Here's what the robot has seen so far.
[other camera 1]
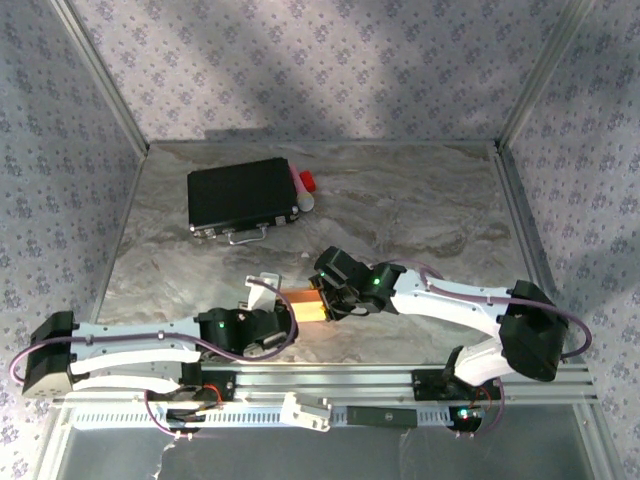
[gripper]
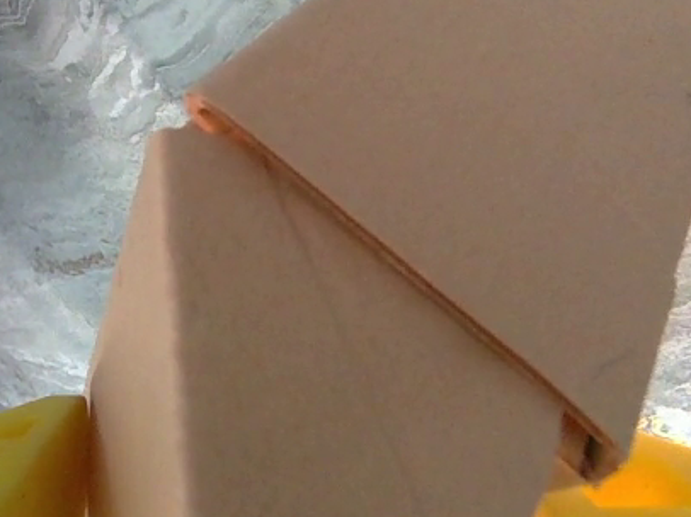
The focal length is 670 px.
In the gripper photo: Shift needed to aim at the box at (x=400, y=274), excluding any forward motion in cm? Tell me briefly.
Shift 1.2 cm to the right and 3.5 cm up.
